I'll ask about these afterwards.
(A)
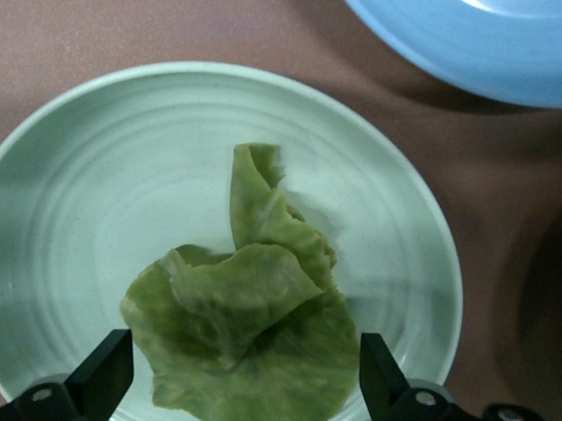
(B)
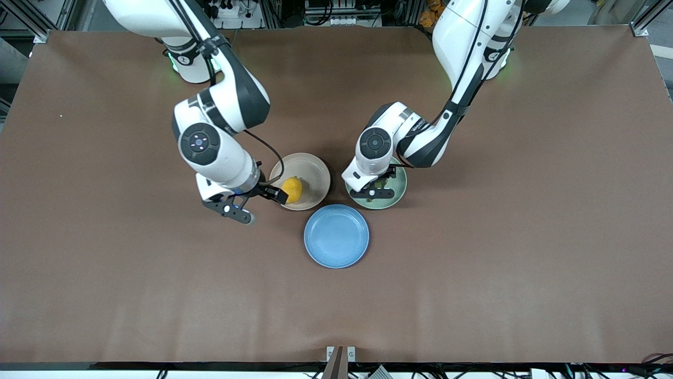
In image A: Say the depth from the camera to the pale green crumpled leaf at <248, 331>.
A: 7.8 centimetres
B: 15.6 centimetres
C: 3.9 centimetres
B
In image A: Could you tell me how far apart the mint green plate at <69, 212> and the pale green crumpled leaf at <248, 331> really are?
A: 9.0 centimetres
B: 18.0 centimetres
A
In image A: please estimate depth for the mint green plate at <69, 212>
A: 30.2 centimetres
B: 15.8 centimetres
B
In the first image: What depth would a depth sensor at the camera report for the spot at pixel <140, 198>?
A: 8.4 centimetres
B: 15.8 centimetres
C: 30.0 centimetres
B
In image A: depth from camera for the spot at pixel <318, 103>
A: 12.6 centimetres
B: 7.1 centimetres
A
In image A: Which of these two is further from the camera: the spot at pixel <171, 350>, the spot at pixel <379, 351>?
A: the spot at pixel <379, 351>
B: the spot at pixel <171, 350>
B
